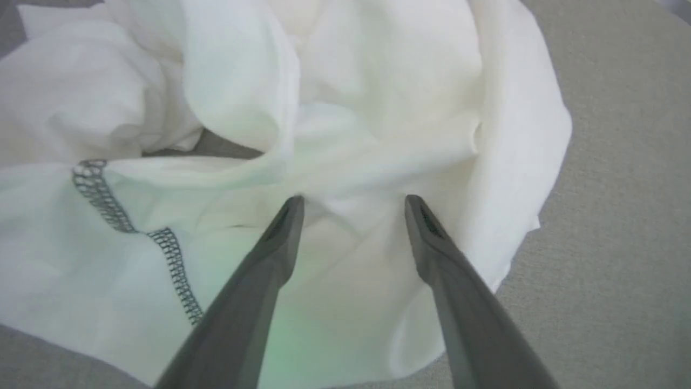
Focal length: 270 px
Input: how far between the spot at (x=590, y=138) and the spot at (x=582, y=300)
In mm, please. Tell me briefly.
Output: Estimated: 107 millimetres.
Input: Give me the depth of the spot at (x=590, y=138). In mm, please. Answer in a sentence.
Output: That's 172 millimetres.
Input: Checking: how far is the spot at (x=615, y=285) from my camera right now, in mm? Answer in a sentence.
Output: The spot at (x=615, y=285) sits about 168 millimetres away.
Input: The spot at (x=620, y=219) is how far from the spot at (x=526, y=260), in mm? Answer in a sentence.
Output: It's about 84 millimetres.
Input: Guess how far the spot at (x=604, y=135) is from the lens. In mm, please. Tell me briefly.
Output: 175 millimetres or so.
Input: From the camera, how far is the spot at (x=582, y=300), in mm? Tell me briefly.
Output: About 162 millimetres.
